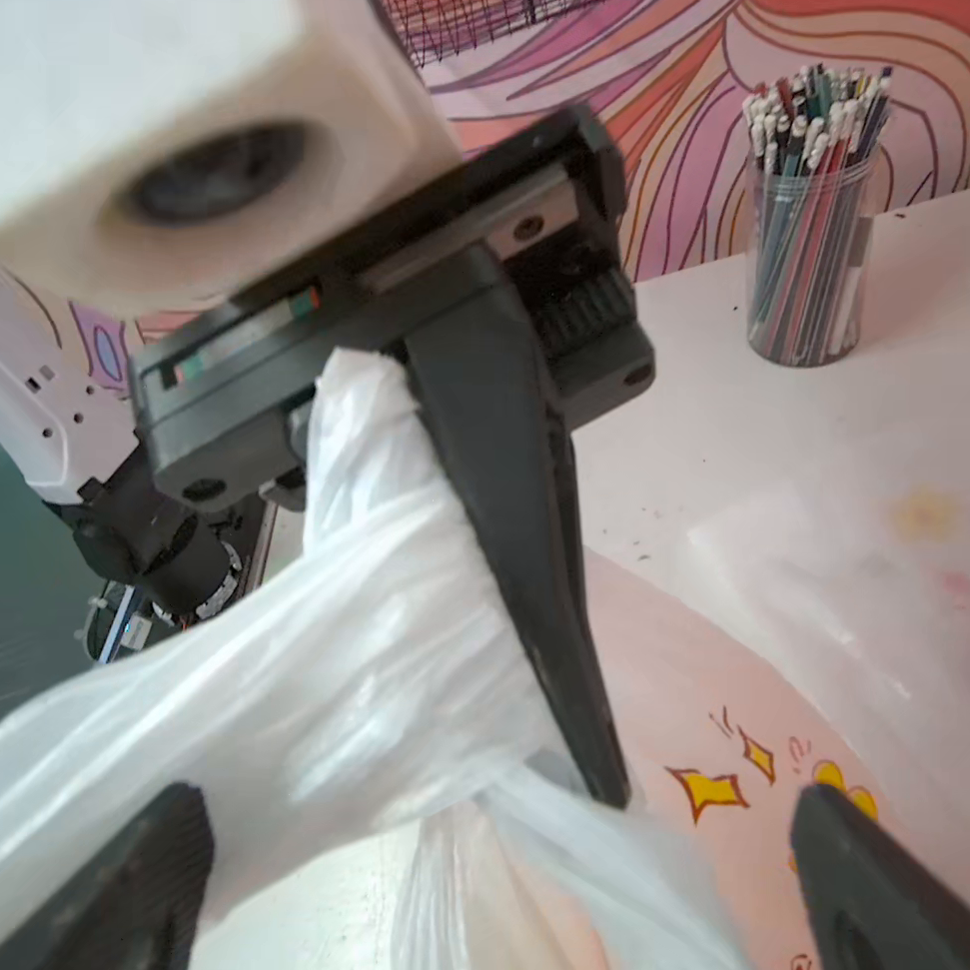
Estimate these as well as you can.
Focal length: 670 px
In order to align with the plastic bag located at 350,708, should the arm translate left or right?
Left, no doubt.
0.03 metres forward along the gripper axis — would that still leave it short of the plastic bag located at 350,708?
no
